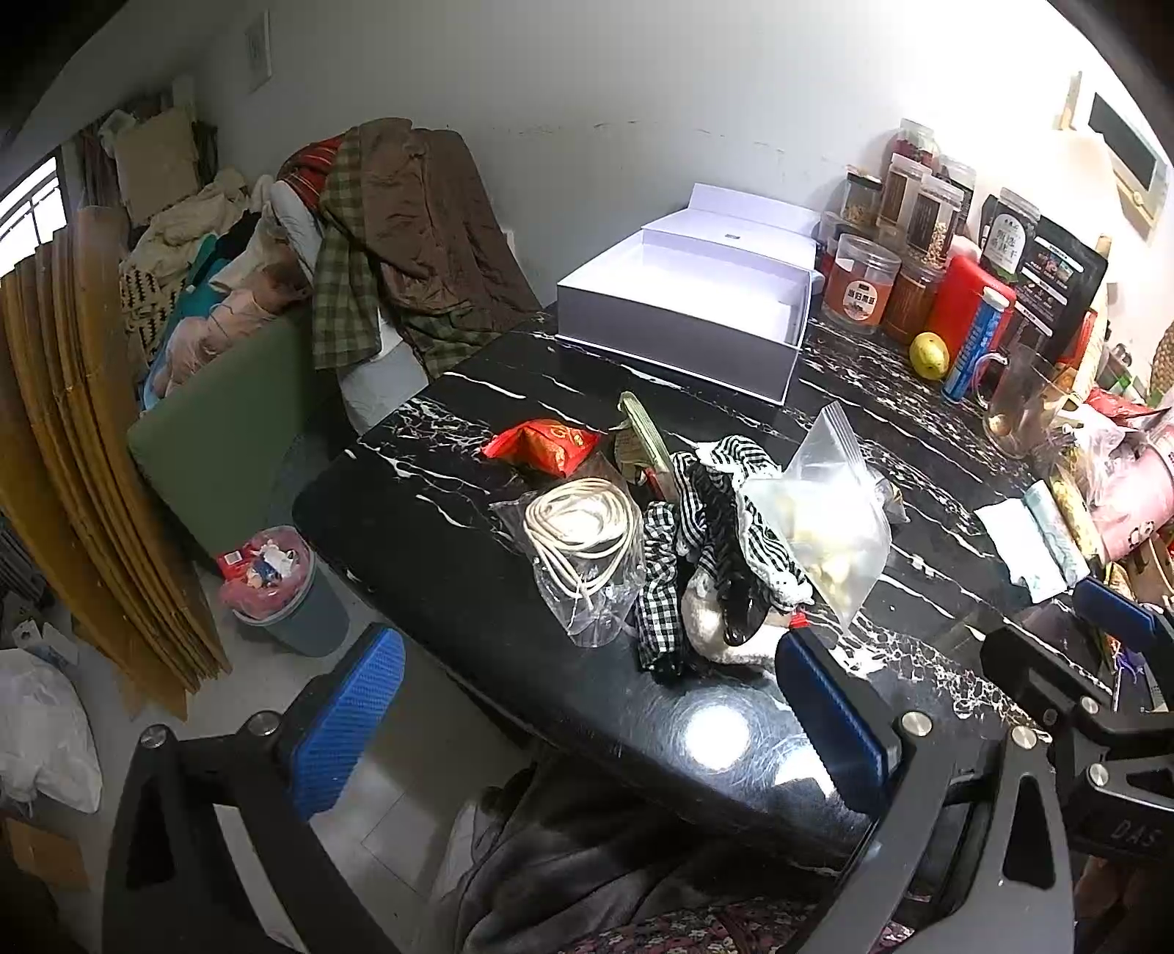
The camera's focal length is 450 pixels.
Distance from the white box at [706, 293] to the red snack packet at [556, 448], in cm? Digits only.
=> 34.6
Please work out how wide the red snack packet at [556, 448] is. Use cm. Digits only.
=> 3.4
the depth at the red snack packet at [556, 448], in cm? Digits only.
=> 28.3
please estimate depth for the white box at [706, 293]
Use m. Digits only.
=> 0.495
